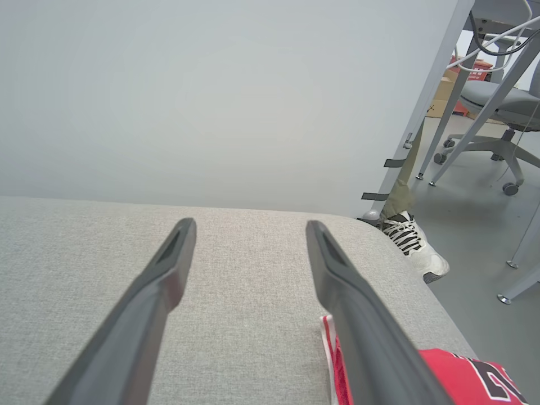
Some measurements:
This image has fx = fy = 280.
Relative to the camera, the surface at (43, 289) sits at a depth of 10 inches.
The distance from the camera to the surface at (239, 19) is 18 inches.
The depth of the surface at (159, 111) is 21 inches.
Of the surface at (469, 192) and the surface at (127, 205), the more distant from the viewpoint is the surface at (469, 192).
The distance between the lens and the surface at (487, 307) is 37 inches.
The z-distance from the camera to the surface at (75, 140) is 22 inches.
